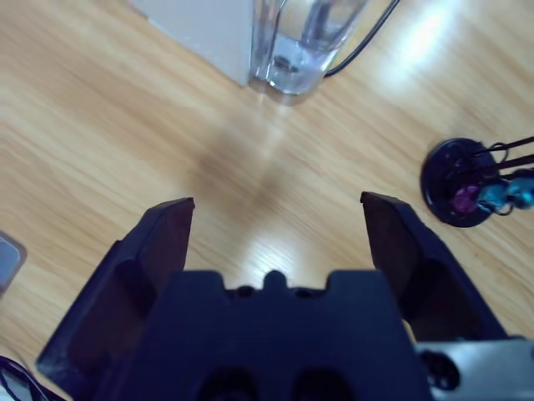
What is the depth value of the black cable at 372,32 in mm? 296 mm.
